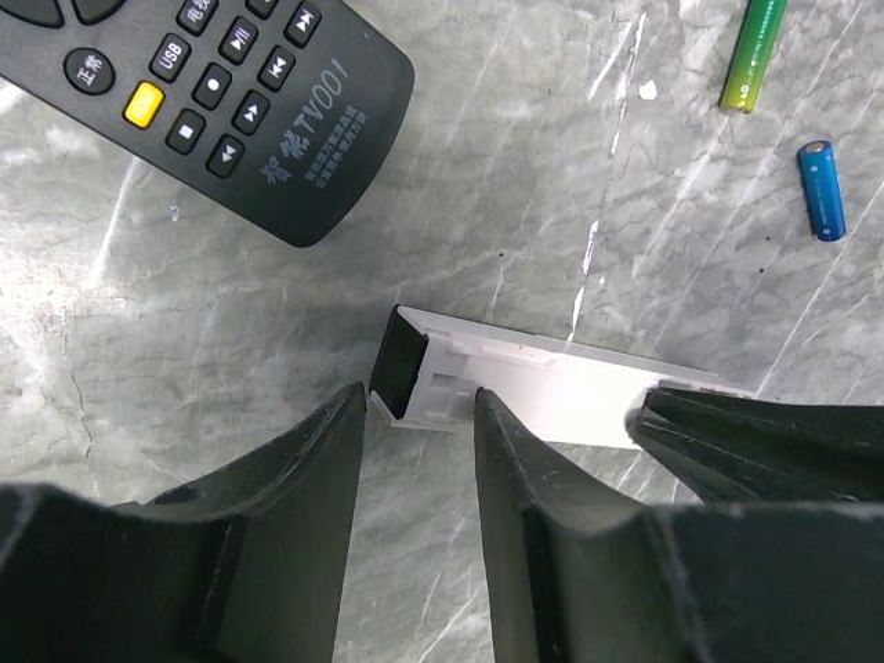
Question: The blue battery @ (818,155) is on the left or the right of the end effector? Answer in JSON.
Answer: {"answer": "right"}

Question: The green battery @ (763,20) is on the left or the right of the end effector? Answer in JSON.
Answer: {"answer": "right"}

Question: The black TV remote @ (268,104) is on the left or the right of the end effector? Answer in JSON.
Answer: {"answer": "left"}

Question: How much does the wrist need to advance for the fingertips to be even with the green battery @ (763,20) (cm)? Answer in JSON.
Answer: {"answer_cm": 10.4}

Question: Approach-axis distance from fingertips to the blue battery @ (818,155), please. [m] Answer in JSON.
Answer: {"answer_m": 0.099}

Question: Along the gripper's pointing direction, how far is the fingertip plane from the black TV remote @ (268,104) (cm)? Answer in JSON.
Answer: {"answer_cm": 1.8}

